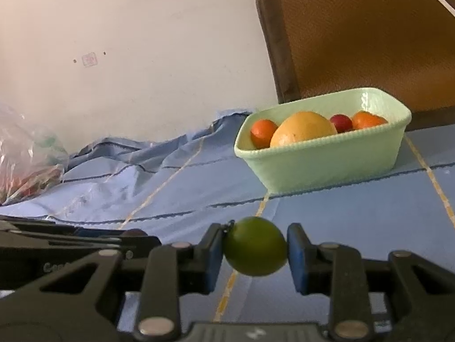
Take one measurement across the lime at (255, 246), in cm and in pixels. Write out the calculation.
Actual span ~ 2.6 cm
Opposite edges: (255, 216), (255, 277)
Span in the image = 277 - 216 = 61 px
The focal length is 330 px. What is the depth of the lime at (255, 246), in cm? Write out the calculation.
Depth = focal length * actual span / span in the image = 330 * 2.6 / 61 = 14.1 cm
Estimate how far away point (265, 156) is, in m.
0.292
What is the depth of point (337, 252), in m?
0.093
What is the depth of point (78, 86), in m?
0.609
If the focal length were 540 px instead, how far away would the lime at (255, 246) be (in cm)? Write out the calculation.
Depth = focal length * actual span / span in the image = 540 * 2.6 / 61 = 23.0 cm
